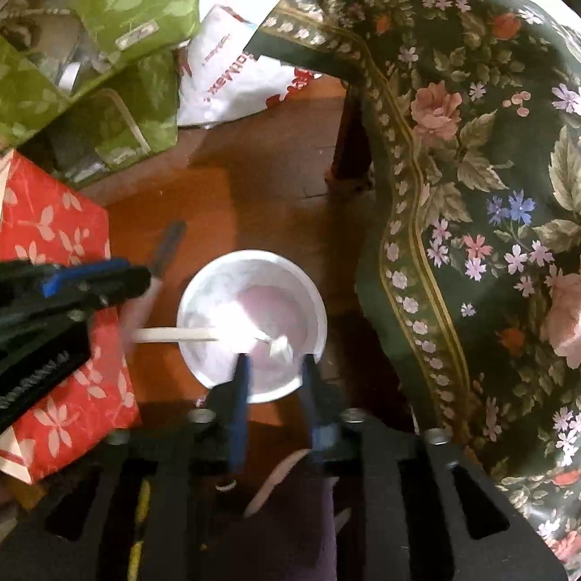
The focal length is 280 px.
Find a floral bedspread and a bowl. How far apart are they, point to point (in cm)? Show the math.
Floral bedspread: pixel (497, 275), depth ≈ 11.0 cm
Bowl: pixel (246, 291), depth ≈ 49.9 cm
Difference in the image plane ≈ 16.4 cm
Depth difference = 49.9 - 11.0 = 38.9 cm
Distance = √(difference in the image plane² + depth difference²) = √(16.4² + 38.9²) = 42.2 cm
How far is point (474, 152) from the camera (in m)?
0.100
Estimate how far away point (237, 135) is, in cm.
58.1
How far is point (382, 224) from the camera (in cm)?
18.1
